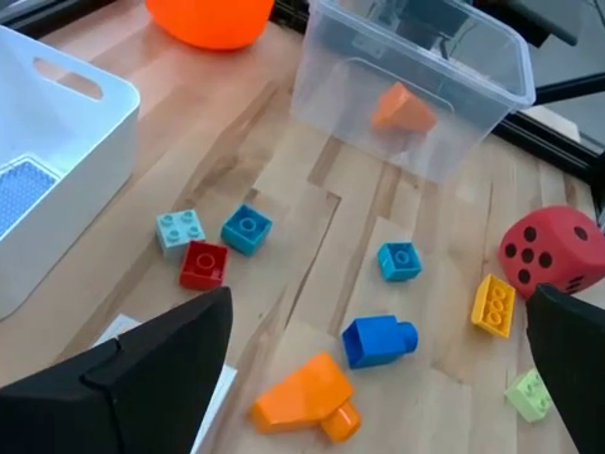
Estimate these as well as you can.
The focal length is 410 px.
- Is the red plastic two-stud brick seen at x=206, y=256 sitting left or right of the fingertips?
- That's left.
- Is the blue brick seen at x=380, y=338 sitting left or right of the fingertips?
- That's right.
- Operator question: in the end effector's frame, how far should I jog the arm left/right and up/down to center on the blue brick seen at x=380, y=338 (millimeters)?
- In the gripper frame, pointing the fingers straight at the blue brick seen at x=380, y=338 calls for a shift of 21 millimeters to the right and 135 millimeters down.
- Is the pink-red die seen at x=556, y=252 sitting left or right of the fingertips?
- That's right.
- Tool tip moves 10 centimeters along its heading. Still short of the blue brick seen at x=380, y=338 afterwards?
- Yes.
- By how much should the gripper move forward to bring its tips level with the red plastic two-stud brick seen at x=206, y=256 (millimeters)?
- It's 201 millimeters.
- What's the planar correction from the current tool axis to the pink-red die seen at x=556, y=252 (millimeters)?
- Aligning the claw with the pink-red die seen at x=556, y=252 in the tool frame takes 206 millimeters to the right and 104 millimeters down.
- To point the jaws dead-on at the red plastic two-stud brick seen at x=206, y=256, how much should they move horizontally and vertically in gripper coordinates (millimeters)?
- Move the gripper 117 millimeters to the left and 74 millimeters down.
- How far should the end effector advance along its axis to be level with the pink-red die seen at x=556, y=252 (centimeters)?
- Estimated 28.1 centimeters.
